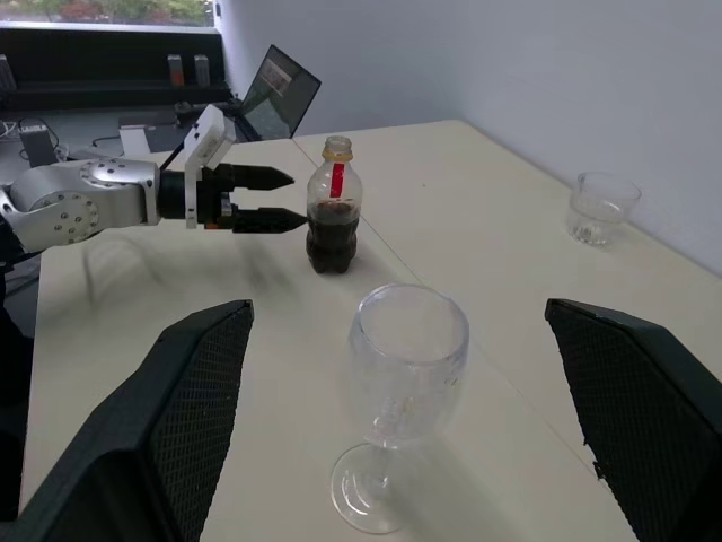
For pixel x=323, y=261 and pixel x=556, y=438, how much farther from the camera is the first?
From the viewpoint, pixel x=323, y=261 is farther than pixel x=556, y=438 by approximately 4.9 inches.

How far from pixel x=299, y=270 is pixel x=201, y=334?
The real-world distance between pixel x=201, y=334 and pixel x=299, y=270 is approximately 17.4 inches.

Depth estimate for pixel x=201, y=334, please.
From the viewpoint of this photo, pixel x=201, y=334 is 3.0 inches away.

